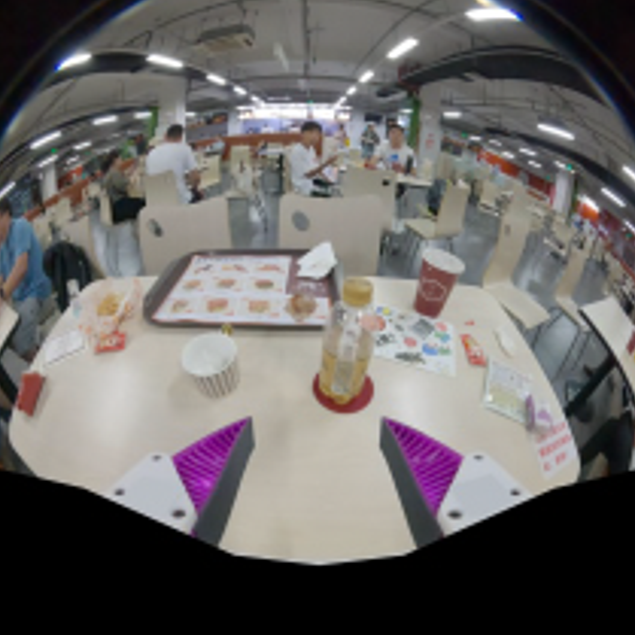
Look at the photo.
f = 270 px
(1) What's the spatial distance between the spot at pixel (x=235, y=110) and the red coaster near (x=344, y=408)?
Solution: About 7959 mm
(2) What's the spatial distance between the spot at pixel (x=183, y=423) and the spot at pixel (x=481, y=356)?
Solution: About 520 mm
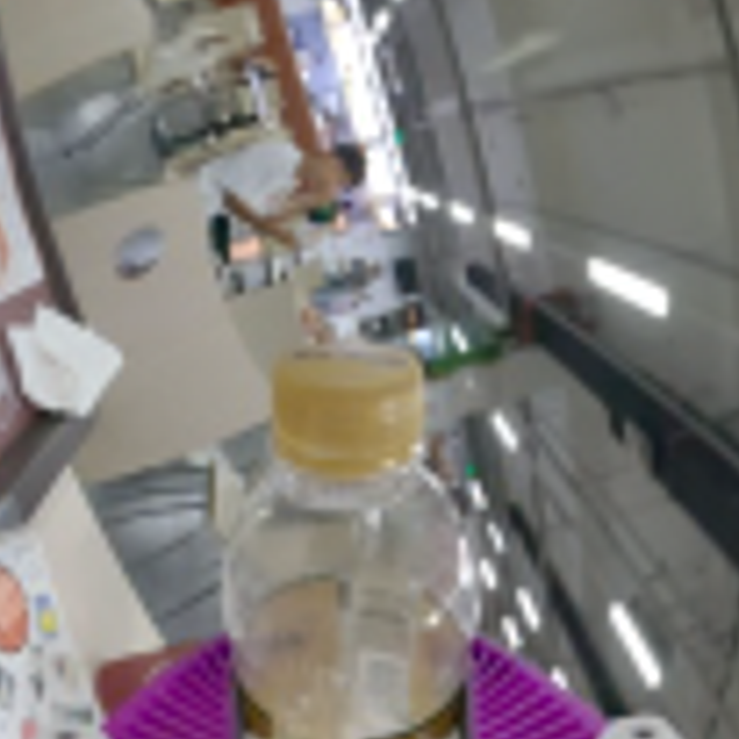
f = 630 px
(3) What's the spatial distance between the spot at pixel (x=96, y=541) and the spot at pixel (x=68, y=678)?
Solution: About 139 mm
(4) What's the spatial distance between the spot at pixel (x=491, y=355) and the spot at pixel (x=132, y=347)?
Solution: About 6787 mm
